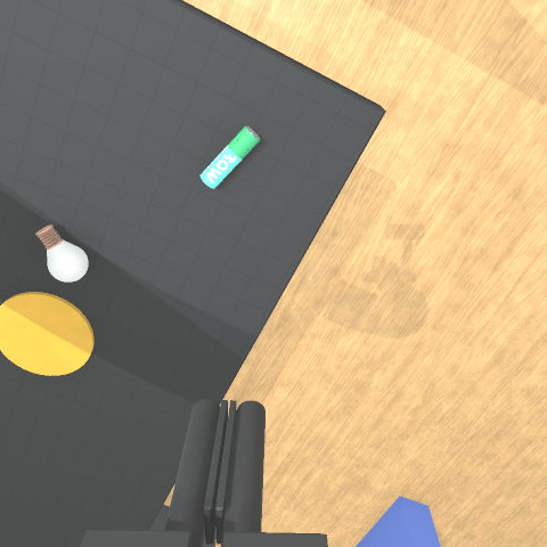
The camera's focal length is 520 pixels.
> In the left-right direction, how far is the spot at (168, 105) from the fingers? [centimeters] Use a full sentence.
In the left-right direction, the spot at (168, 105) is displaced from the claw by 6.7 cm to the left.
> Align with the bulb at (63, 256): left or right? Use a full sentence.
To bring the tool in line with the bulb at (63, 256), nudge it left.
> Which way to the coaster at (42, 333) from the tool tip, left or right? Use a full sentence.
To center on the coaster at (42, 333), the arm must translate left.
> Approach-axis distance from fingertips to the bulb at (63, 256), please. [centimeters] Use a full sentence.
The forward offset of the bulb at (63, 256) from the gripper's fingertips along the approach axis is 26.0 cm.
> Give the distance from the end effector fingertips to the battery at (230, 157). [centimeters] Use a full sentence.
The straight-line distance between the gripper tips and the battery at (230, 157) is 26.9 cm.
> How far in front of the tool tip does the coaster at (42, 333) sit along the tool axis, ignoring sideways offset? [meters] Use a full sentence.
The coaster at (42, 333) lies ahead of the gripper tips, along the gripper axis, by 0.286 m.
